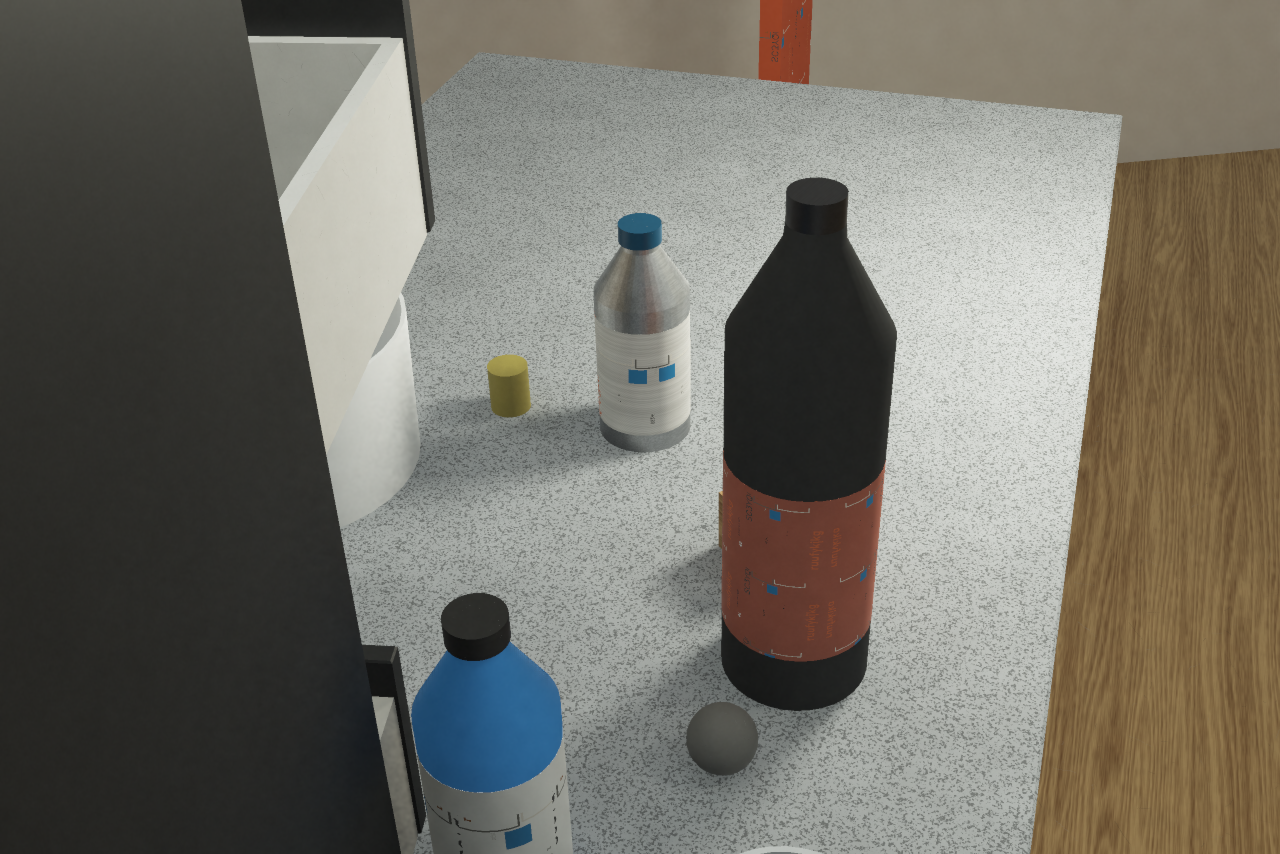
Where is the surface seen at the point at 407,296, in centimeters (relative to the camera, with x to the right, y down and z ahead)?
(-20.0, -11.2, 124.4)

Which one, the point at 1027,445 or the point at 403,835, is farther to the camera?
the point at 1027,445

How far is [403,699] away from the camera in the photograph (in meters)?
0.719

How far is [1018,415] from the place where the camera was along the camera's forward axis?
3.536ft

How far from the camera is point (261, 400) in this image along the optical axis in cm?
47.9

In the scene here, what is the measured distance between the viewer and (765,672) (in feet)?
2.729

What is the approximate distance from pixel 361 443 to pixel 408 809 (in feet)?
0.976

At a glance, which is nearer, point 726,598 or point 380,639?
point 726,598

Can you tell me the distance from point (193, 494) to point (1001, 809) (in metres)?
0.517

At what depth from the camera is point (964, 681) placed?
858mm

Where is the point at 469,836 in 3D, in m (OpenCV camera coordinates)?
(-0.079, 0.191, 0.675)

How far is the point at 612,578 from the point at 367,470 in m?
0.185

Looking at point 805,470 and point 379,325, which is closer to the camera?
point 379,325

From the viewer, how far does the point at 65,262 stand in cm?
34.5

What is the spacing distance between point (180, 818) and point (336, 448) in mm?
543

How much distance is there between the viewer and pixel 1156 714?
197.0 centimetres

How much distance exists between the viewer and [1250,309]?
9.245 ft
